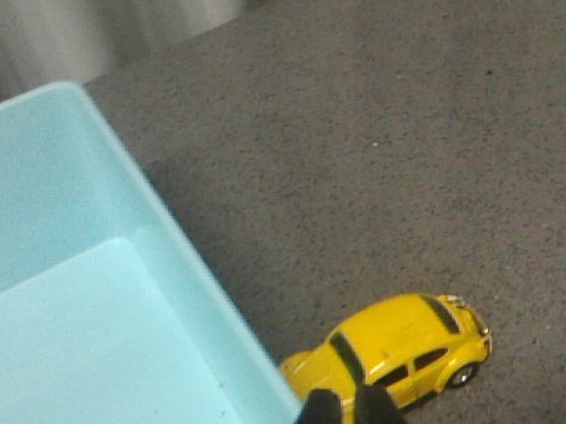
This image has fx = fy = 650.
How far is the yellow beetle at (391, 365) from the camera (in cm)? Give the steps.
Physical span ≈ 4.8 cm
Endpoints: (366, 307), (407, 403)
Span in pixels = sqrt((407 - 366)^2 + (403 - 307)^2) = 104 px
Distance from the camera = focal length * physical span / span in pixels = 650 * 4.8 / 104 = 30.0 cm
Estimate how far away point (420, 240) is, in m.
0.370
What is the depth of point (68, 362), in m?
0.327
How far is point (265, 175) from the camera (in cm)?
41.5
